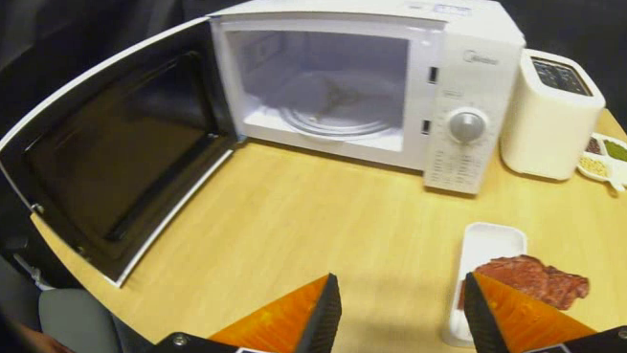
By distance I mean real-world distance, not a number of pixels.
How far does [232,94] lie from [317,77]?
0.189 meters

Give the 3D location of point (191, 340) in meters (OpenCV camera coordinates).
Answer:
(-0.045, 0.062, 0.086)

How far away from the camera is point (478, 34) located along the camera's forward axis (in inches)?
9.23

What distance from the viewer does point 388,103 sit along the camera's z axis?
497 millimetres

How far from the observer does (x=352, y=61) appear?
0.576 meters

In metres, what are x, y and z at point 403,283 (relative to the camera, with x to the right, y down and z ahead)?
(0.092, 0.138, 0.319)

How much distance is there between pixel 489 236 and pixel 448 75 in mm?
214

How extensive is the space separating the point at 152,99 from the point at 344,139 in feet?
0.932

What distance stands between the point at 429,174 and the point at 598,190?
0.291 metres

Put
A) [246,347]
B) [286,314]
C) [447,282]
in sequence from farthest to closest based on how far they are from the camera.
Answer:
[447,282] → [286,314] → [246,347]

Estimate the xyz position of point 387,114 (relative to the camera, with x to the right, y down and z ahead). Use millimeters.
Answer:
(115, -113, 478)

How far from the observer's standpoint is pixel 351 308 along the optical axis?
307mm

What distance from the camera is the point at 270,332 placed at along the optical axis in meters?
0.102

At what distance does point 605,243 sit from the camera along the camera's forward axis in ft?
0.919

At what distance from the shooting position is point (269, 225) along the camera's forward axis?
0.409 meters

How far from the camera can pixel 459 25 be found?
0.811ft

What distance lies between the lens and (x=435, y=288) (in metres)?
0.307

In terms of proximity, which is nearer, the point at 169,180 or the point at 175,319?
the point at 175,319

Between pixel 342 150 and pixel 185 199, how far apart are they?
0.838 feet

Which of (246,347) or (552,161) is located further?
(552,161)

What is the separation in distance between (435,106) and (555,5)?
54.2cm

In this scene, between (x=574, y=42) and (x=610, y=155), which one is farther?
(x=574, y=42)

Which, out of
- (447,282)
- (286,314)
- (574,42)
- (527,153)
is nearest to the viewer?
(286,314)
